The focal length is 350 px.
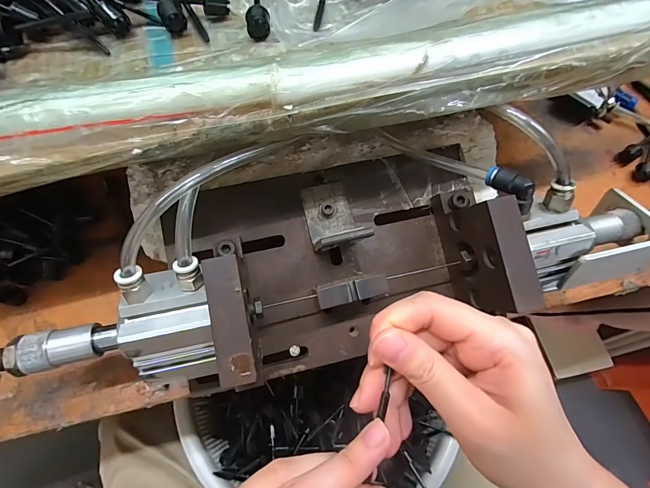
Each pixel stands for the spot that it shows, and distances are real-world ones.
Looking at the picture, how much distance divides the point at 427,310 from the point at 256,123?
0.435 ft

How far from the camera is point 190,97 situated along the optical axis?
17.9cm

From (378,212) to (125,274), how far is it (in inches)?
7.20

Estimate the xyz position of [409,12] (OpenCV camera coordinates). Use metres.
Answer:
(0.049, -0.137, 0.206)

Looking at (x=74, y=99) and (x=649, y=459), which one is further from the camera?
(x=649, y=459)

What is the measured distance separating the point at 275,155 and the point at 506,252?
0.603 feet

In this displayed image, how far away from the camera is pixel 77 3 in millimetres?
198

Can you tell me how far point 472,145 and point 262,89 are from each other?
0.213 m

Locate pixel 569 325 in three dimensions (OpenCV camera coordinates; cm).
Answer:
(55.0, 18.4, 83.8)

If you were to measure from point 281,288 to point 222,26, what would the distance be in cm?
18.5

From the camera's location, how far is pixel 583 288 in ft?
1.064

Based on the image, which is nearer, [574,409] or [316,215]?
[316,215]

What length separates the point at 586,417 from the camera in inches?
40.21

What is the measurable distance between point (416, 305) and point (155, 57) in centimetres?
20.7

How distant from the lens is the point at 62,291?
11.21 inches

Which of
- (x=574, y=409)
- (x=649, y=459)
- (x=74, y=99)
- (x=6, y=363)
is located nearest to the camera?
(x=74, y=99)

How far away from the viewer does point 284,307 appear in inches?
10.48

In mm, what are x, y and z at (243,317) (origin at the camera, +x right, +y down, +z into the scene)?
(-45, 40, 194)

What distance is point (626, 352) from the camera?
89.1cm

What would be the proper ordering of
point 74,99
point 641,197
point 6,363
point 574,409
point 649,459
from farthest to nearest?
point 574,409
point 649,459
point 641,197
point 6,363
point 74,99

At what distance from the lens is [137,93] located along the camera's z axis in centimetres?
17.5

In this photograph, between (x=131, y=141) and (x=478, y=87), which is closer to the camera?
(x=131, y=141)

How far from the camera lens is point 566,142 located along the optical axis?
381 mm
